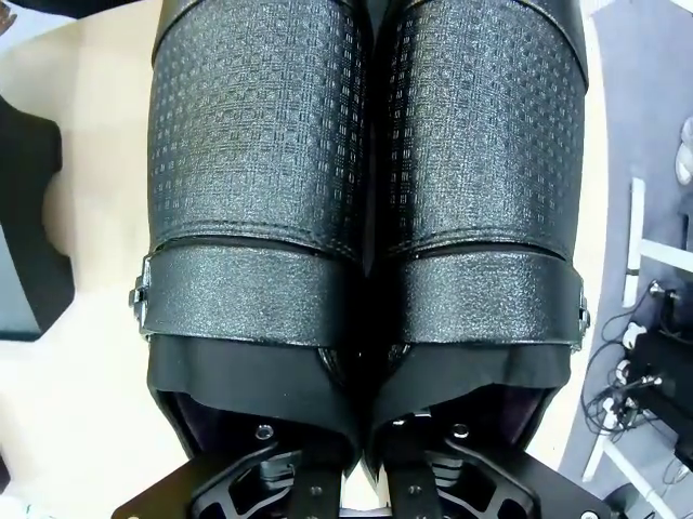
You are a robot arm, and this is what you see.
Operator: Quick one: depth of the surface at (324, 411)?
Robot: about 0.10 m
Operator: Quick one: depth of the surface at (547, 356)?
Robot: about 0.09 m
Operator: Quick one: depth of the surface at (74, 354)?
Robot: about 0.32 m
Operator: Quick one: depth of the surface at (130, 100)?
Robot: about 0.27 m
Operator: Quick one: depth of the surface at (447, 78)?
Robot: about 0.09 m
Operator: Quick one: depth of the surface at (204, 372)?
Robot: about 0.09 m
